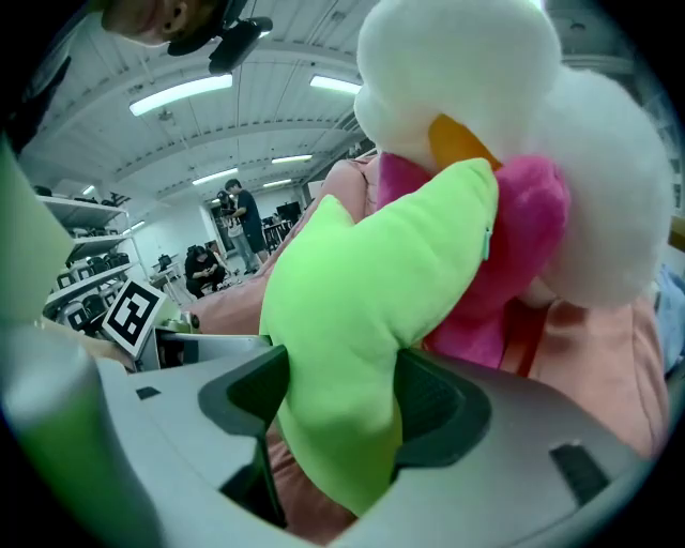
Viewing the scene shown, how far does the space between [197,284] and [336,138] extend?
4961 mm

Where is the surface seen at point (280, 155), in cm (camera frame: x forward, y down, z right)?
(419.5, -350.2, -194.3)

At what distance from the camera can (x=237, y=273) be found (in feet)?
10.20

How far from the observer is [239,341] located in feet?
0.37

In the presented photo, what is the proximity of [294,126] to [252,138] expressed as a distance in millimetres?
1017

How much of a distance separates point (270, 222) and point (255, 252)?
1291mm

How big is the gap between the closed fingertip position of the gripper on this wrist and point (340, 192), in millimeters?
452

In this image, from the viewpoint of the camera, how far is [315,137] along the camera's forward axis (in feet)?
11.89

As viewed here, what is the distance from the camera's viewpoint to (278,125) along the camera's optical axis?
2524 mm

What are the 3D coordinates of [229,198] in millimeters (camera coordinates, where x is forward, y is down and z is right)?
(2216, -1169, -1888)

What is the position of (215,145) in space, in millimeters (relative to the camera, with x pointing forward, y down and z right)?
(2331, -2605, -2687)

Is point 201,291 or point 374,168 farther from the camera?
point 201,291

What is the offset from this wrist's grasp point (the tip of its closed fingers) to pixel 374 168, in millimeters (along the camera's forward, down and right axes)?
(310, -342, 93)

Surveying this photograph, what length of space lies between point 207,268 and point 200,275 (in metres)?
0.16

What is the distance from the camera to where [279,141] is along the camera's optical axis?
10.935 feet

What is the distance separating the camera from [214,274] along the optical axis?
7.423 feet

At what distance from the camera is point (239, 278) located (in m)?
2.72

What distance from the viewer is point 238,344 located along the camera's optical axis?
112 millimetres

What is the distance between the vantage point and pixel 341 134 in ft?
12.29

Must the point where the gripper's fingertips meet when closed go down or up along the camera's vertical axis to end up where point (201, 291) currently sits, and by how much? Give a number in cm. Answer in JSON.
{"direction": "down", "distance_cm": 32.2}

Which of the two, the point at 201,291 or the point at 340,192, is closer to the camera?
the point at 340,192

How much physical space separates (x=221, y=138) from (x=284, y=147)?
202.8 centimetres

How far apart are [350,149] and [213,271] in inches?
160.07
